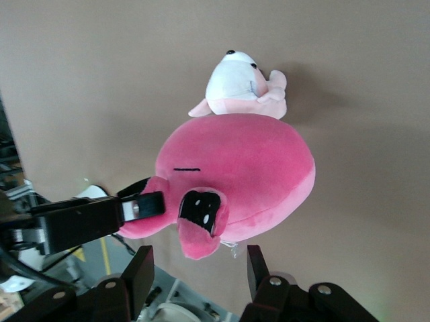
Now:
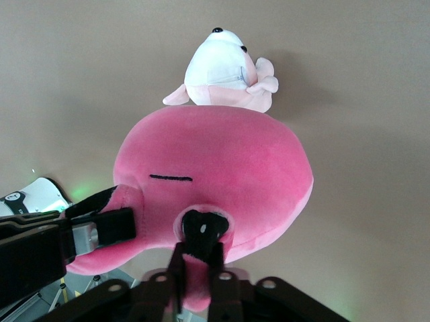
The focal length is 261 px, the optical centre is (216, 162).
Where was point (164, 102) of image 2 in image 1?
[190, 114]
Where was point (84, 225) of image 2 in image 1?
[129, 201]
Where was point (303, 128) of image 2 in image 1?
[317, 130]
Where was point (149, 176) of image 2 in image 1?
[173, 169]
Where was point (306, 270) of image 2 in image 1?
[331, 267]
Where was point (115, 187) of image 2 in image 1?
[150, 177]
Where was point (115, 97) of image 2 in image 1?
[152, 112]
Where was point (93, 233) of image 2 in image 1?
[135, 207]
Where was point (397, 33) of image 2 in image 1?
[397, 39]
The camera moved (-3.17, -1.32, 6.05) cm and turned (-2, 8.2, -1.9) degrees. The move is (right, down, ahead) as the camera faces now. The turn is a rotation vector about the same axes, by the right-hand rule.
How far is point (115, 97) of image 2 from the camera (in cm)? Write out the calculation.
Same point in image 1: (152, 112)
Lens distortion: small
Corrected for the turn = (152, 112) rotated by (2, -8.2, 1.9) degrees = (112, 97)
Disparity in x = 112 − 115 = -3 px, too small to triangulate
Depth by eye ≈ 63.9 cm
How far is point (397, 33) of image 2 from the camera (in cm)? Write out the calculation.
Same point in image 1: (397, 39)
Lens distortion: small
Corrected for the turn = (397, 39) rotated by (2, -8.2, 1.9) degrees = (352, 44)
Disparity in x = 352 − 397 = -45 px
Pixels from centre = 352 − 216 = 136 px
Depth = (focal length × move right − pixels from centre × move ahead) ÷ disparity = (261 × (-3.17) − 136 × 6.05) ÷ (-45) = (-827.37 − 822.8) ÷ (-45) = -1650.17 ÷ (-45) = 36.7 cm
